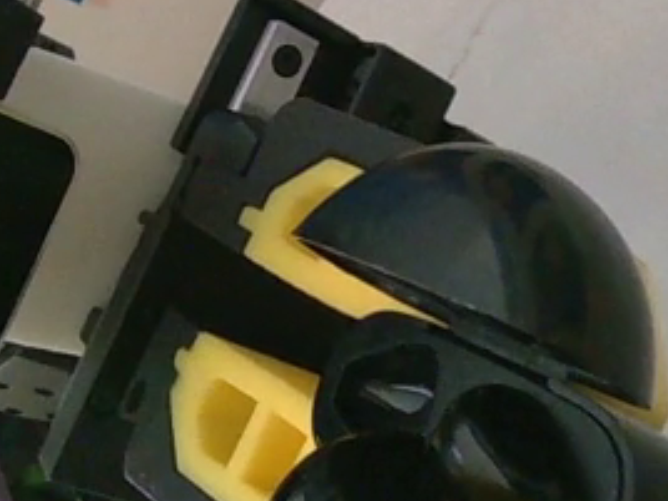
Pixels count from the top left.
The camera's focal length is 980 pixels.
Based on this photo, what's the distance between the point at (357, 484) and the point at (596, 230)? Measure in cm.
About 3.2 centimetres.
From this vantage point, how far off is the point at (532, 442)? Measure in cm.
9.2 centimetres from the camera.
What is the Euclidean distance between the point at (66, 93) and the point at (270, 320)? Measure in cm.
About 5.2 centimetres apart.
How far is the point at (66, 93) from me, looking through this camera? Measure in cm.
That's 16.7 centimetres.
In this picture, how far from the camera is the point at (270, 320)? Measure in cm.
Depth: 17.0 centimetres.
